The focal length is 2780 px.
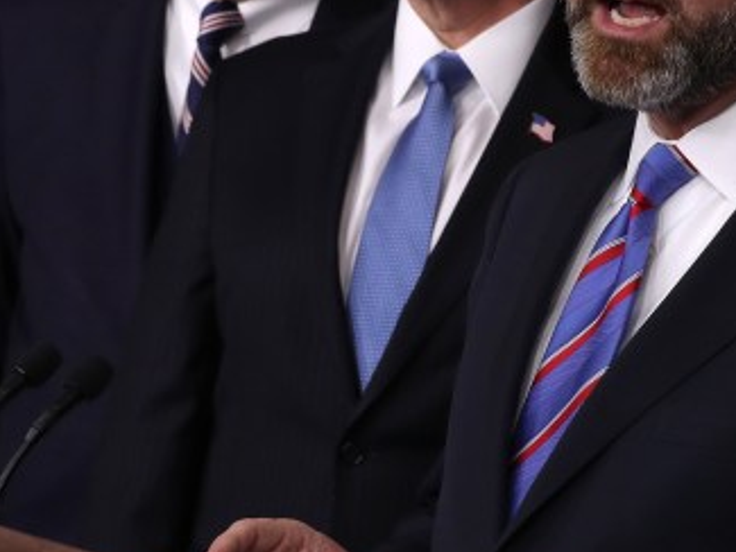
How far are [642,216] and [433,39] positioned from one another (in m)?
0.99

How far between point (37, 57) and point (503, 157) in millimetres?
919

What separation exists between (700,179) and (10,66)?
168cm

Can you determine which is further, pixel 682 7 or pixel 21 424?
pixel 21 424

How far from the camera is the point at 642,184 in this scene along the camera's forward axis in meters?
2.22

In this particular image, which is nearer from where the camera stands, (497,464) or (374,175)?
(497,464)

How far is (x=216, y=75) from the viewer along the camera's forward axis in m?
3.21

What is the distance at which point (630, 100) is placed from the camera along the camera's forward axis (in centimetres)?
222

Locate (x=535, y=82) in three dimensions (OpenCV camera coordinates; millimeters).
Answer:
(187, -216, 3100)

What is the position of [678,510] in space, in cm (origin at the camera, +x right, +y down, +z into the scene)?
(23, 17, 202)

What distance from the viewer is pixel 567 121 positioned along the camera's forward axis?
3051mm

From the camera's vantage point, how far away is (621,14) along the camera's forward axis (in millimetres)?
2282

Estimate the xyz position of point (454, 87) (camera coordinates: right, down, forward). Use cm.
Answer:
(10, -21, 309)

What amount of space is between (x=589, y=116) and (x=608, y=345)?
93 centimetres

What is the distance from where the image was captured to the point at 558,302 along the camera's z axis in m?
2.25

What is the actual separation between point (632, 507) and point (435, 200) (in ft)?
3.30

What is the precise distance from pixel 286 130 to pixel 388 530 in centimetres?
50

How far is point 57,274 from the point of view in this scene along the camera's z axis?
351 centimetres

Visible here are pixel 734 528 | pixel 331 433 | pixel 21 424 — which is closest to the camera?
pixel 734 528

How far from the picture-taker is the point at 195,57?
3590mm

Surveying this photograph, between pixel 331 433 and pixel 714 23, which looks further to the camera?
pixel 331 433

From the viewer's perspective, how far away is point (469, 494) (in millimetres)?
2189

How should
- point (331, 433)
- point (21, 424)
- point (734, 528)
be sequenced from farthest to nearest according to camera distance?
point (21, 424) → point (331, 433) → point (734, 528)
